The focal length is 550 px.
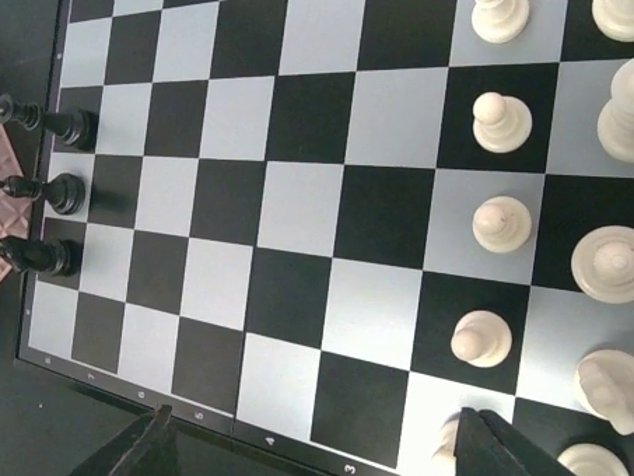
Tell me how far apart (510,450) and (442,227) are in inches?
3.93

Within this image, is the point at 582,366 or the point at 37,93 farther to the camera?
the point at 37,93

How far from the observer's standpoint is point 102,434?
0.26 meters

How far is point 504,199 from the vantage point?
0.510 ft

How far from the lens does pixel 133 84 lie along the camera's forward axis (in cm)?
23.8

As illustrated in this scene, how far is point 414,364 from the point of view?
0.17 meters

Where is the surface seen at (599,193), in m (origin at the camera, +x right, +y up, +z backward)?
(0.075, 0.012, -0.148)

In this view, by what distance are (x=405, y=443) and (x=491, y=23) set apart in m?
0.13

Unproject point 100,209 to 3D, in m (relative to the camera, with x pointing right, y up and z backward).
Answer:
(-0.097, 0.013, -0.243)

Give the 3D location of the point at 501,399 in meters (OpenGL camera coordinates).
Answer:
(0.053, -0.046, -0.156)

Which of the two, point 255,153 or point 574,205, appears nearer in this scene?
point 574,205

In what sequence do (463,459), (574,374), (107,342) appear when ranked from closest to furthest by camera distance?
1. (463,459)
2. (574,374)
3. (107,342)

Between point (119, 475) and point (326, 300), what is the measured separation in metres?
0.12

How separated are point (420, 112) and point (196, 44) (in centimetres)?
10.2

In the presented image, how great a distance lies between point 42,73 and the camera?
0.30 metres

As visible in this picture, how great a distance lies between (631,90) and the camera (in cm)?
11.3

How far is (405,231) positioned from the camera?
0.569 ft

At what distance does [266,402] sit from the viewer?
194 millimetres

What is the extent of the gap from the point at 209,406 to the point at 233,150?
0.10 m

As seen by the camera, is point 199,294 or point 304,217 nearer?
point 304,217

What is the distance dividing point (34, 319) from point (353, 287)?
17.2 cm

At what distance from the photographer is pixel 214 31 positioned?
0.22 m

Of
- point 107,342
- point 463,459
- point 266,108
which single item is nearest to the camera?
point 463,459
